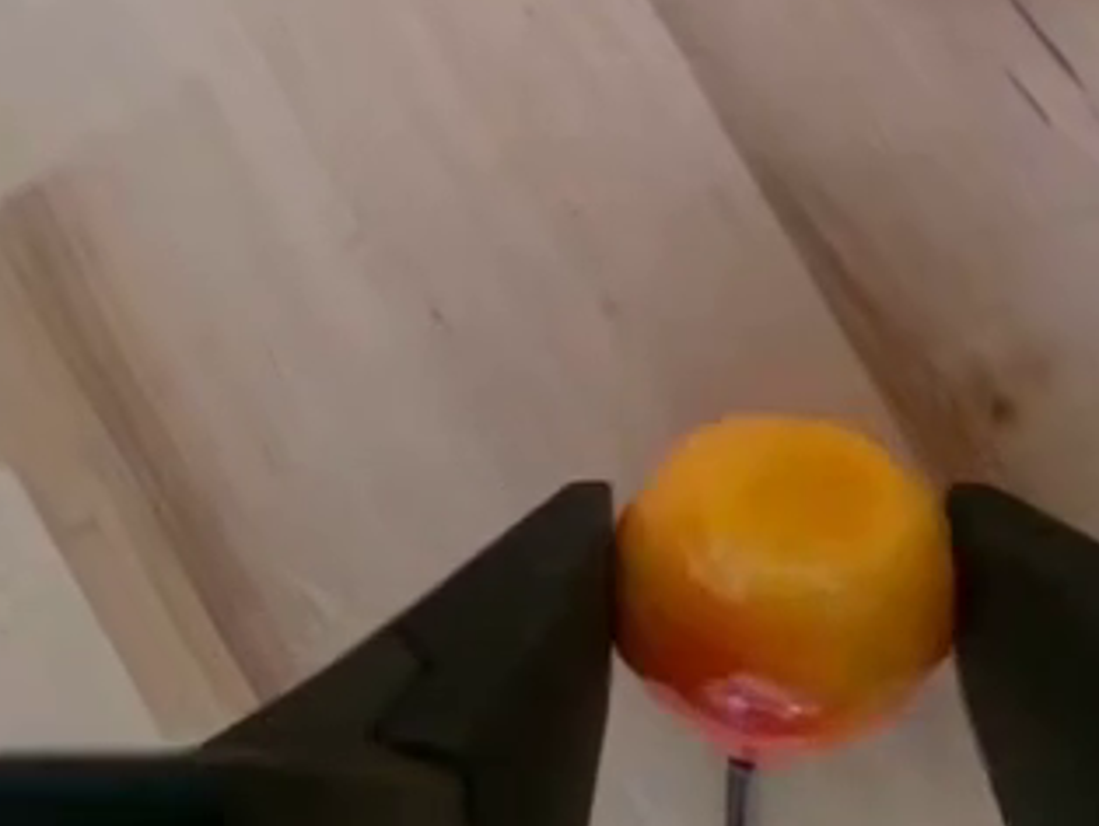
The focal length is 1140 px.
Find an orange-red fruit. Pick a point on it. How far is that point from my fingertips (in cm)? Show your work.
Where the fingertips would meet: at (786, 544), depth: about 11.0 cm
Orange-red fruit: at (785, 547), depth: about 9.2 cm
Ahead = object depth - fingertip depth = 9.2 - 11.0 = -1.8 cm
Right of the fingertips: about -0.2 cm
Down from the fingertips: about -0.3 cm
Distance = sqrt(ahead^2 + right^2 + down^2) = sqrt((-1.8)^2 + (-0.2)^2 + (-0.3)^2) = 1.8 cm
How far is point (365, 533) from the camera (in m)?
0.123
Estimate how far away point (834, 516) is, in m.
0.093
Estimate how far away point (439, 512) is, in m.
0.122
